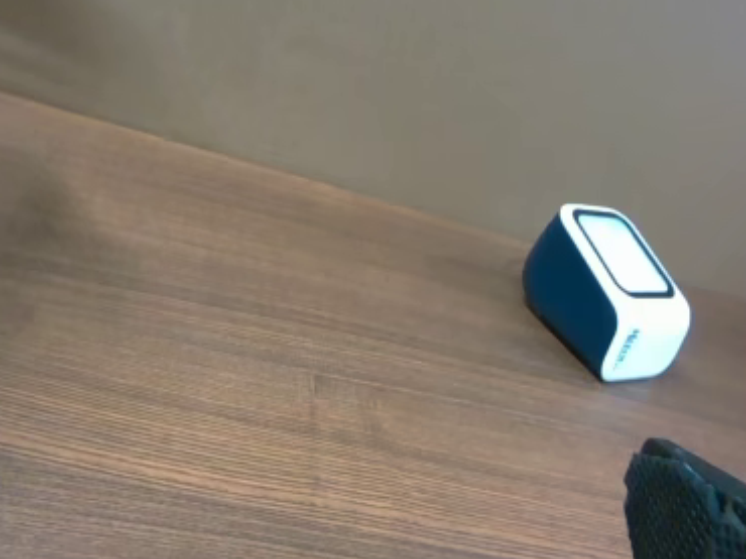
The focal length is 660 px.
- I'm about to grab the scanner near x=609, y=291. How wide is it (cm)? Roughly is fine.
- about 14 cm
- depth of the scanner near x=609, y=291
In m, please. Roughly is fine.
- about 0.47 m
